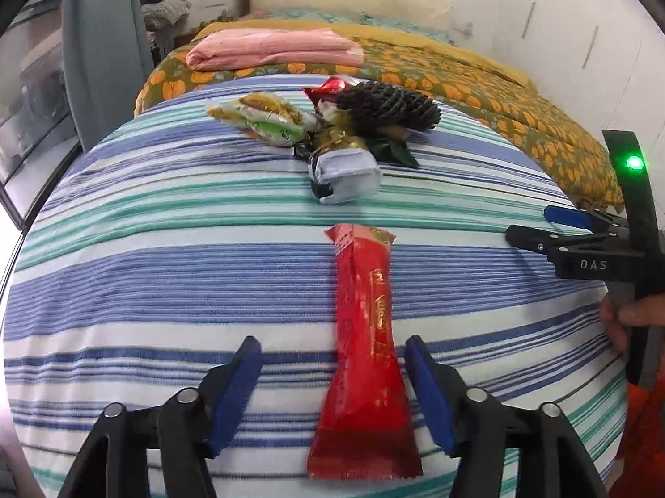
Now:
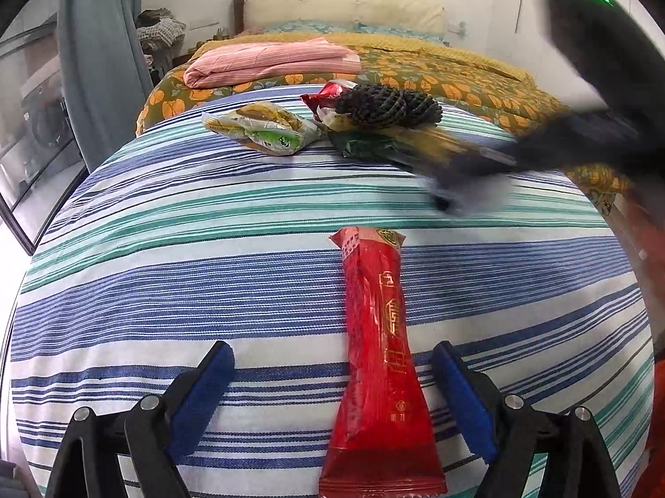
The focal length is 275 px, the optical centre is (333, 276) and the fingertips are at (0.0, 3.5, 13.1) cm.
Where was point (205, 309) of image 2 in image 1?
[202, 294]
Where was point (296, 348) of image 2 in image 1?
[289, 335]
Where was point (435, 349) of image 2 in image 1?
[407, 342]
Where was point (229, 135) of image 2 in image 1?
[230, 123]
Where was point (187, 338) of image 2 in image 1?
[183, 321]
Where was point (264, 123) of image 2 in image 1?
[267, 114]
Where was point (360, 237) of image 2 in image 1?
[354, 234]
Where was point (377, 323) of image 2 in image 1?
[366, 317]
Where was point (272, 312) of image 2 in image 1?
[267, 300]
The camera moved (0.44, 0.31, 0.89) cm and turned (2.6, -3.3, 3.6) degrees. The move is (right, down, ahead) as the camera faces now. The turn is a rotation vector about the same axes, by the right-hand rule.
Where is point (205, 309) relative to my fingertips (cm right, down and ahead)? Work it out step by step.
Match in image 1: (202, 294)
Lens distortion: small
With the camera's turn undone = (202, 294) rotated by (-2.6, 3.3, -3.6) degrees = (222, 314)
Parallax in x = 222 − 205 = 17 px
Pixels from centre = 222 − 333 = -111 px
Depth = (focal length × move right − pixels from centre × move ahead) / parallax = (275 × 0.44 − (-111) × 0.89) / 17 = (121 − (-98.79)) / 17 = 219.79 / 17 = 12.9 cm
Right of the camera ≈ -6.6 cm
Down from the camera ≈ 1.7 cm
Offset = (right, down, depth) − fingertips = (-6.6, 1.7, 12.9) − (0.0, 3.5, 13.1) = (-6.6, -1.8, -0.2) cm
Between the fingers? no
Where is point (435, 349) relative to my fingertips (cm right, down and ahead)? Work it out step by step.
Match in image 1: (407, 342)
Lens distortion: small
With the camera's turn undone = (407, 342) rotated by (-2.6, 3.3, -3.6) degrees = (430, 351)
Parallax in x = 430 − 435 = -5 px, too small to triangulate
Depth by eye ≈ 11.2 cm
Right of the camera ≈ 4.5 cm
Down from the camera ≈ 3.2 cm
Offset = (right, down, depth) − fingertips = (4.5, 3.2, 11.2) − (0.0, 3.5, 13.1) = (4.5, -0.3, -1.9) cm
Between the fingers? maybe
